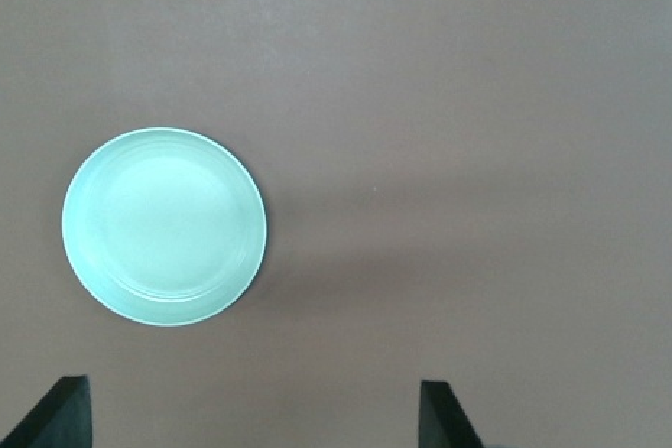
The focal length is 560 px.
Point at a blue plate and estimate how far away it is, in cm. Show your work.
Location: (164, 211)
Endpoints: (92, 154), (236, 299)
Span in pixels = sqrt((236 - 92)^2 + (299 - 154)^2) = 204 px
Physical span: about 19.8 cm
Distance from the camera = focal length * physical span / span in pixels = 560 * 19.8 / 204 = 54.4 cm
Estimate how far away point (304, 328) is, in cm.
57.9
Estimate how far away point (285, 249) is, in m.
0.567
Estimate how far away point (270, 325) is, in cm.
57.9
